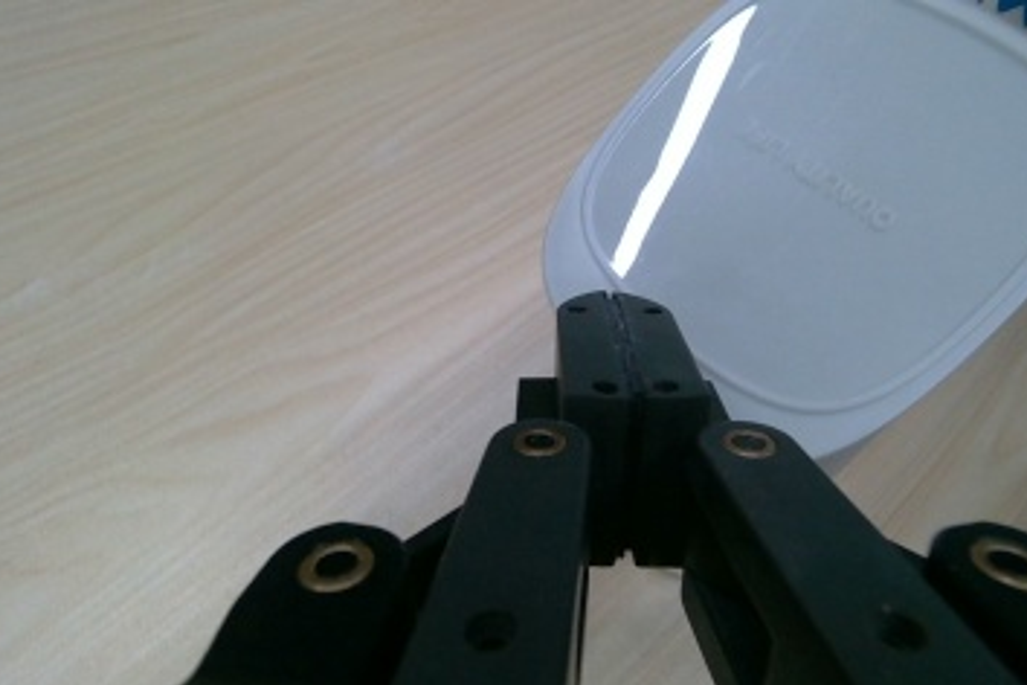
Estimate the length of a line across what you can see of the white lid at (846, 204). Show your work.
Actual size ≈ 8.8 cm
Endpoints: (652, 77), (1012, 313)
Size in the image = √((1012 - 652)² + (313 - 77)²) = 430 px
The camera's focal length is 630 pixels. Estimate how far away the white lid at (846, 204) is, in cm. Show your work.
Depth = focal length · actual size / size in the image = 630 · 8.8 / 430 = 12.9 cm
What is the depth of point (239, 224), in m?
0.267
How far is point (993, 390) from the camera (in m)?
0.254
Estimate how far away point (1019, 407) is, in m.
0.251
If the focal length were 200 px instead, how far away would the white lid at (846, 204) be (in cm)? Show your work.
Depth = focal length · actual size / size in the image = 200 · 8.8 / 430 = 4.1 cm
